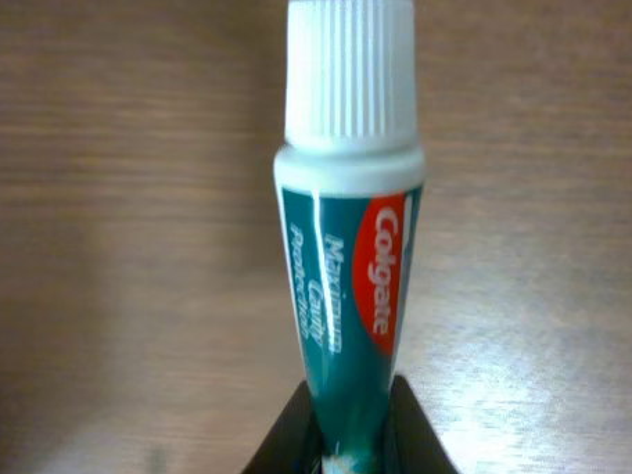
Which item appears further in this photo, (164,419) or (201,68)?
(164,419)

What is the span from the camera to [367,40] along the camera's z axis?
0.061 m

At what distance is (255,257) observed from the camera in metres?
0.166

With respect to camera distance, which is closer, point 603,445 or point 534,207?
point 534,207

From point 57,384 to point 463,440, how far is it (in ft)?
0.568

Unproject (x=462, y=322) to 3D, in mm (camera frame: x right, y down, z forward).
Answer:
(55, 32, 167)

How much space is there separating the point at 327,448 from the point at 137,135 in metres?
0.121

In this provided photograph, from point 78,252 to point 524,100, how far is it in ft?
0.544

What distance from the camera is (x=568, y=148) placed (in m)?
0.143

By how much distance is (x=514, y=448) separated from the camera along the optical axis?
18.6cm

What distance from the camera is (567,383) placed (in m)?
0.173

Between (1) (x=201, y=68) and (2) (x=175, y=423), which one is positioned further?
(2) (x=175, y=423)

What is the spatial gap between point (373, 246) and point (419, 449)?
30 millimetres

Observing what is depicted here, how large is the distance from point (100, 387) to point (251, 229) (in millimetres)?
99

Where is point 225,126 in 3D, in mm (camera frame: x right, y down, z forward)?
(-30, -37, 151)

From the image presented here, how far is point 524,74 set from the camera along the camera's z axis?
5.37 inches

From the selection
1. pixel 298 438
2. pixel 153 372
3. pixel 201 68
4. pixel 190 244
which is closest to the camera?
pixel 298 438

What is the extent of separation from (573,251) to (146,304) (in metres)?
0.160

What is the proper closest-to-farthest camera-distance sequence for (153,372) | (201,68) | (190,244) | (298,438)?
(298,438)
(201,68)
(190,244)
(153,372)

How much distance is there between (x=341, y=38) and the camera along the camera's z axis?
6.1 centimetres

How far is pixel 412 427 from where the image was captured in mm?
70

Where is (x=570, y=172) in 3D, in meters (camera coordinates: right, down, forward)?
(0.085, -0.022, 0.145)

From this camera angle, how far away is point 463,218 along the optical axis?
0.504ft
